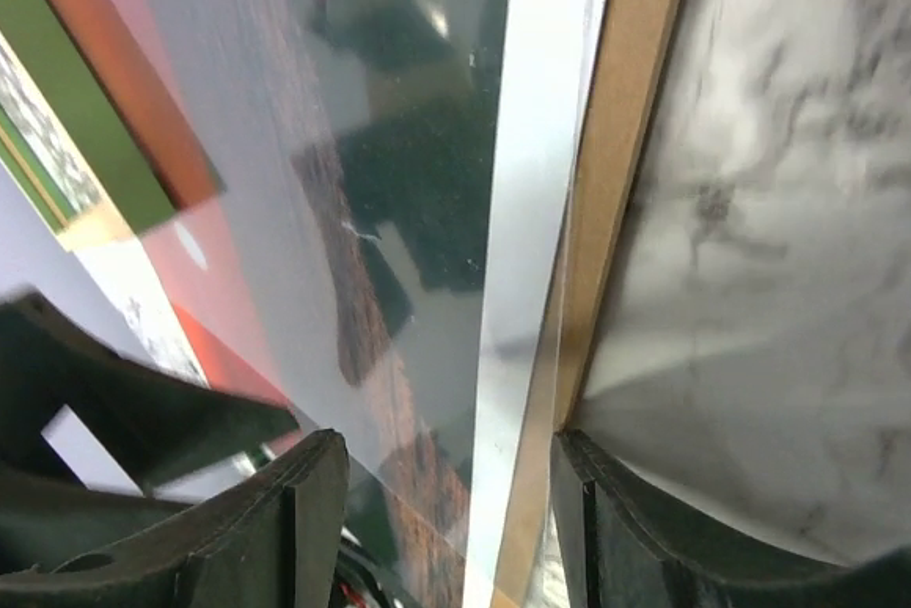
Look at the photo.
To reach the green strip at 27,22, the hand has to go left.
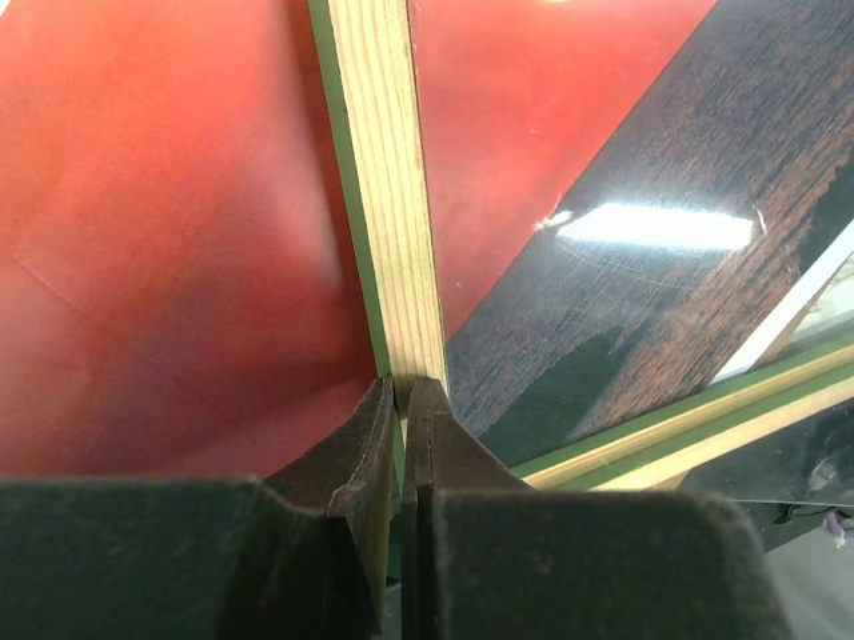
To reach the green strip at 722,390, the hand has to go right.
